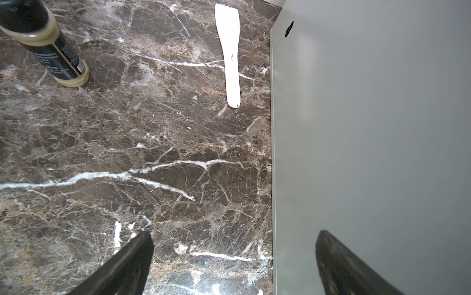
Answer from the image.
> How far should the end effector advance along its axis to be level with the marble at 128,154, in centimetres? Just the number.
13.0
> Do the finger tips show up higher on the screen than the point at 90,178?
no
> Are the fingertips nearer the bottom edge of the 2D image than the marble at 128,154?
yes
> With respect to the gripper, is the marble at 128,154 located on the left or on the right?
left
